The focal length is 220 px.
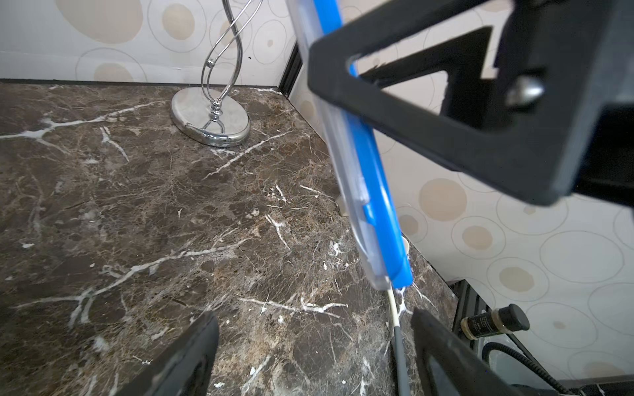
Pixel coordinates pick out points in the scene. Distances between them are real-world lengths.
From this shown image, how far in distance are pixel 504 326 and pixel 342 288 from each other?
0.305 meters

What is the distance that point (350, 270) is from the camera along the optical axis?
0.401 meters

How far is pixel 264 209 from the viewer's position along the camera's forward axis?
1.266 feet

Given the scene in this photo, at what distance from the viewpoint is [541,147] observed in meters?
0.053

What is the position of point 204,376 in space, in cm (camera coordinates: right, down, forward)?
(-4.1, 6.3, 8.3)

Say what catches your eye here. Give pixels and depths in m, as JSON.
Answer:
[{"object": "case", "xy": [373, 206], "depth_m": 0.090}, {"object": "small dark-capped bottle", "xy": [493, 321], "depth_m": 0.411}]

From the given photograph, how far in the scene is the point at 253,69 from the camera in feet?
1.971

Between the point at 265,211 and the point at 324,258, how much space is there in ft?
0.425

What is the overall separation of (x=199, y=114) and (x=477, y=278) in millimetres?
710

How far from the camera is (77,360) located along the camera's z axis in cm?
19.5

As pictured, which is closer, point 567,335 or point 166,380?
point 166,380

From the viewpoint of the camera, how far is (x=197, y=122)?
0.398m

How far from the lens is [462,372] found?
64 mm

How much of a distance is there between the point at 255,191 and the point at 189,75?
0.318 m

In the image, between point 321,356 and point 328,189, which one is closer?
point 321,356

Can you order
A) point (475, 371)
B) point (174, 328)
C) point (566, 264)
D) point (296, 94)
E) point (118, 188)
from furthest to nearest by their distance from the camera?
point (296, 94) → point (566, 264) → point (118, 188) → point (174, 328) → point (475, 371)

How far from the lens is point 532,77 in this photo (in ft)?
0.177

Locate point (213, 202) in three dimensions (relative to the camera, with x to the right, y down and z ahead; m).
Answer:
(-0.158, 0.007, 0.347)
